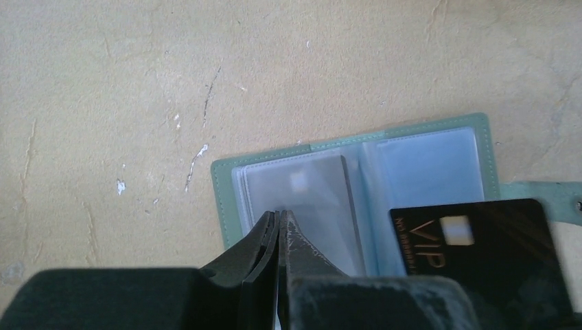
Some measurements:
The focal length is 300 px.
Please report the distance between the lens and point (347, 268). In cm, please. about 16.8 centimeters
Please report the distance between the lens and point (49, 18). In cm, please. about 17.3 centimeters
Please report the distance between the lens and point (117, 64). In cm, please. about 17.3 centimeters
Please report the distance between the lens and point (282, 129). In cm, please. about 17.2 centimeters
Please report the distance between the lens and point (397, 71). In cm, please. about 17.1 centimeters
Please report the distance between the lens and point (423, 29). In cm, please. about 17.0 centimeters
